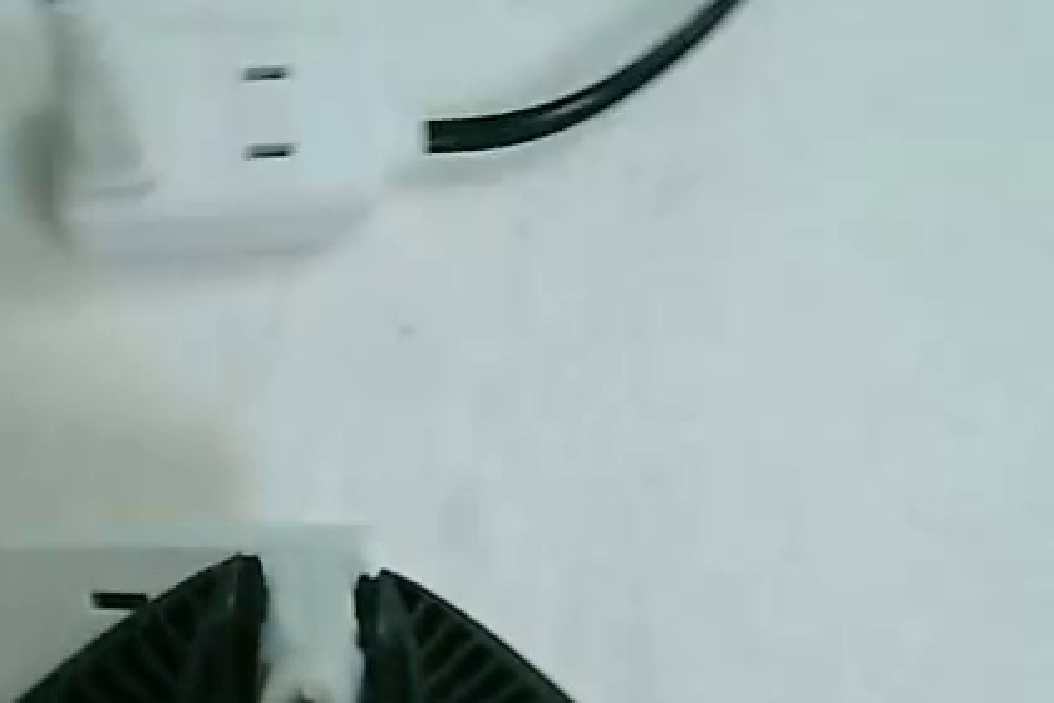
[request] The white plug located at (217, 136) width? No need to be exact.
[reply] About 3 cm, judging by the image.
